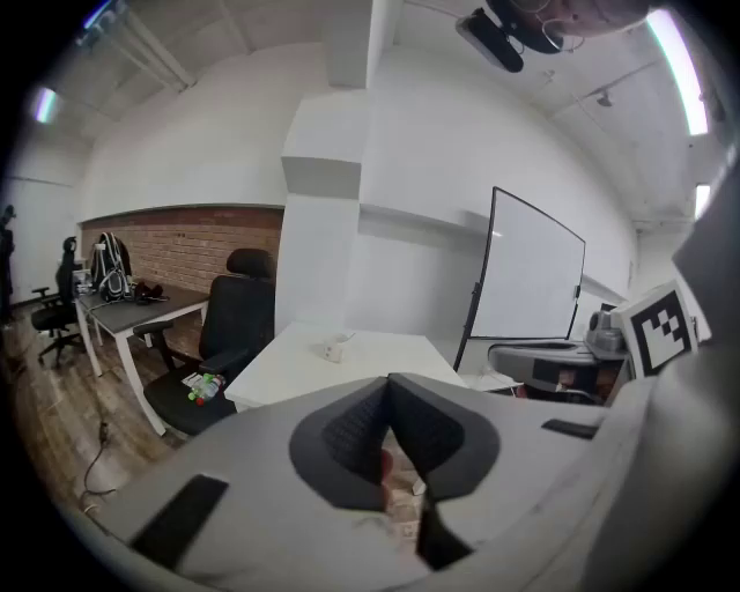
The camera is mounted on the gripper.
the black chair at 231,337 camera range: 81.9 cm
distance from camera to point 408,355: 74.7 cm
point 397,268 depth estimate: 109.2 cm
